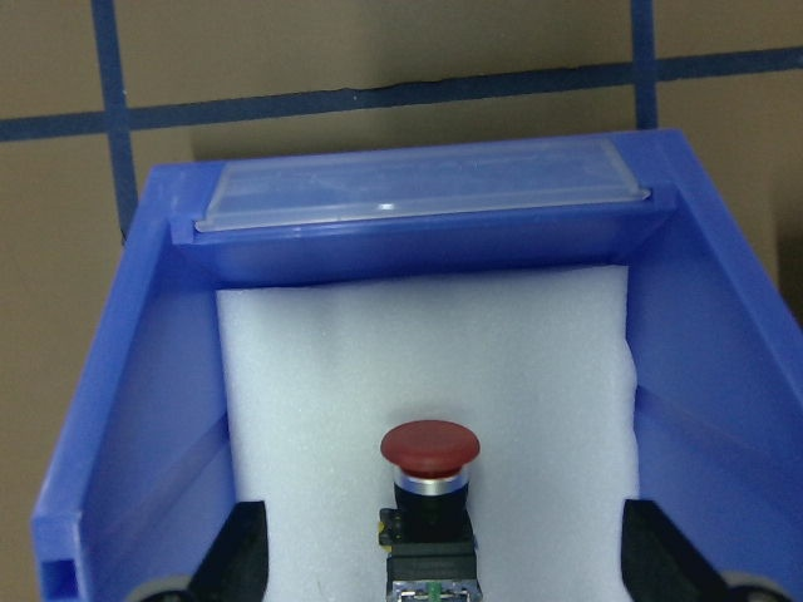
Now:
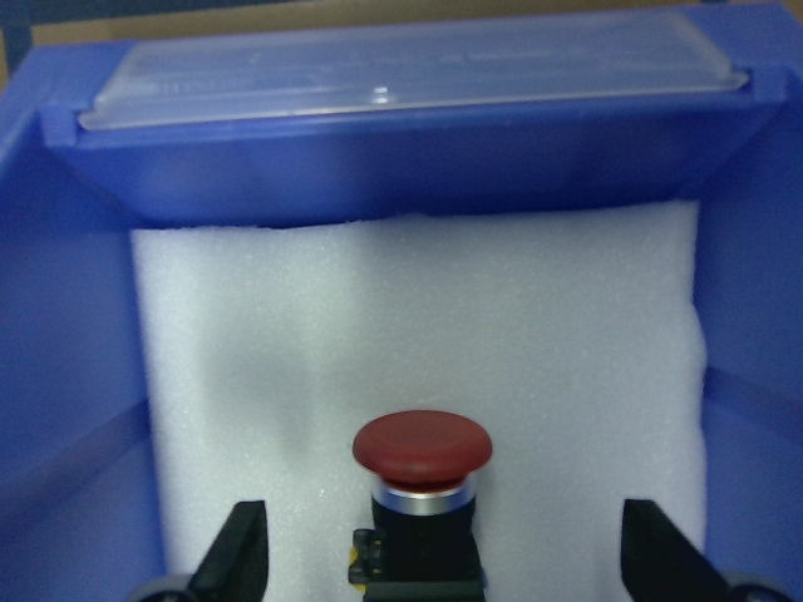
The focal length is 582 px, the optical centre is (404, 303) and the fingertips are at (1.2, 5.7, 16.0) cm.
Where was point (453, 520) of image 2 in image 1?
[452, 499]
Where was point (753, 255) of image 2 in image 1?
[667, 307]
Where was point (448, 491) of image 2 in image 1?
[449, 478]
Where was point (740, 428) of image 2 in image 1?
[663, 433]
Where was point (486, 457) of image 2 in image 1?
[475, 453]
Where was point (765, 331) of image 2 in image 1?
[677, 363]
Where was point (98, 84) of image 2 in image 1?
[206, 199]
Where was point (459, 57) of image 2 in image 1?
[456, 172]
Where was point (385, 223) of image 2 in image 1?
[401, 283]
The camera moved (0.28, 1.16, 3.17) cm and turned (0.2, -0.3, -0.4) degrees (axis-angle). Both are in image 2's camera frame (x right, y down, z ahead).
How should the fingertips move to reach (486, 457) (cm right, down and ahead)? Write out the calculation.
Same point in image 1: (475, 453)
Lens distortion: small, but the parallax is too slight for a reliable depth
Depth by eye ≈ 15.4 cm
Right of the camera = (x - centre x) * depth / focal length = (486 - 404) * 15.4 / 582 = 2.2 cm
Down from the camera = (y - centre y) * depth / focal length = (457 - 303) * 15.4 / 582 = 4.1 cm
From the fingertips = (right, down, depth) - fingertips = (2.2, 4.1, 15.4) - (1.2, 5.7, 16.0) = (1.0, -1.6, -0.6) cm
If I closed now, would that point be between the fingertips? maybe
